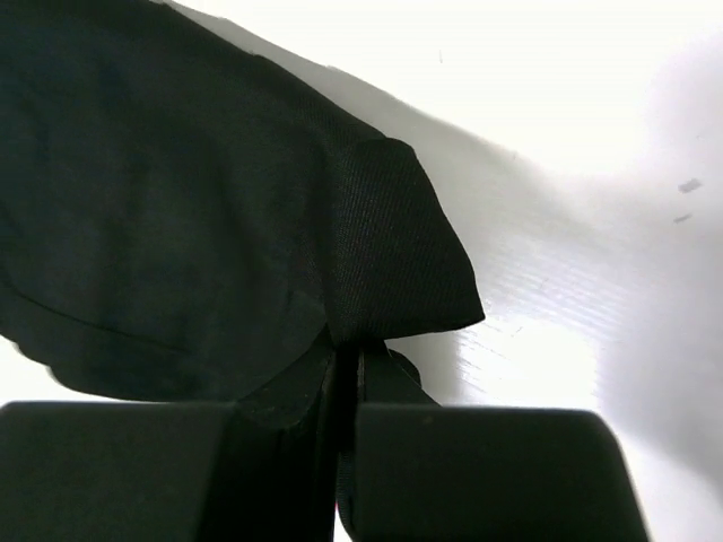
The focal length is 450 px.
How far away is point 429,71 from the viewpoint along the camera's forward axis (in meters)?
0.170

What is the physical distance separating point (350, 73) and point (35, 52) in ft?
0.454

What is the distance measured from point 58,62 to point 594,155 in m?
0.227

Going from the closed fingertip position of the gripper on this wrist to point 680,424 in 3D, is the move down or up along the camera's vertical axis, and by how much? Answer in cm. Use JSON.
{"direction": "down", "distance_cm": 5.3}

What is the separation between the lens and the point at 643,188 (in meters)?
0.170

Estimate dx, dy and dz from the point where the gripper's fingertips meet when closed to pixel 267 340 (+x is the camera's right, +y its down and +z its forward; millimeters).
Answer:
(-46, 17, 71)

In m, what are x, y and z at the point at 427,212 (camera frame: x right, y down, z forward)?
(0.016, -0.016, 0.128)

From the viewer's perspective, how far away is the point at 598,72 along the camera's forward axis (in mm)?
159

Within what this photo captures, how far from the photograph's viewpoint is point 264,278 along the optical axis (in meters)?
0.208

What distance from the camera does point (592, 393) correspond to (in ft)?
0.678

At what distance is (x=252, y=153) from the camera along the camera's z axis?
18.5 centimetres

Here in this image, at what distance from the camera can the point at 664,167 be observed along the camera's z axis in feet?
0.543

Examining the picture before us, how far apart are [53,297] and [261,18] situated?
0.188 m

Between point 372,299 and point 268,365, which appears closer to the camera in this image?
point 372,299

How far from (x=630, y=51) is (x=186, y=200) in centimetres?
18.9

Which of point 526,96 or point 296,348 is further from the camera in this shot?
point 296,348

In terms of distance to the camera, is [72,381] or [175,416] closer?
[175,416]

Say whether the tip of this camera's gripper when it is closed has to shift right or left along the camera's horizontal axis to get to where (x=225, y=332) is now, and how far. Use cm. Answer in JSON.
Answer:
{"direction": "left", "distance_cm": 6.9}

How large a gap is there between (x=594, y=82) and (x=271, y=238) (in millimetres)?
142

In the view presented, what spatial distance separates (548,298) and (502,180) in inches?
2.24

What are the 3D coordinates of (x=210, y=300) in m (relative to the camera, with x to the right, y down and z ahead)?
(-0.081, 0.017, 0.223)

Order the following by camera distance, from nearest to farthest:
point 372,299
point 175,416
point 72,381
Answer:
point 175,416
point 372,299
point 72,381

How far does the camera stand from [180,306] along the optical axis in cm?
22.9

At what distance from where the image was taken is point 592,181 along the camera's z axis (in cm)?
17.2

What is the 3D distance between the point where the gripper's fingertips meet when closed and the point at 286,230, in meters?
0.065

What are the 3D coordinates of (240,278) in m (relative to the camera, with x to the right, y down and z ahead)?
(-0.063, 0.005, 0.213)

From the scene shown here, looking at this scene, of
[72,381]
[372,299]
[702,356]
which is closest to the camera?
[372,299]
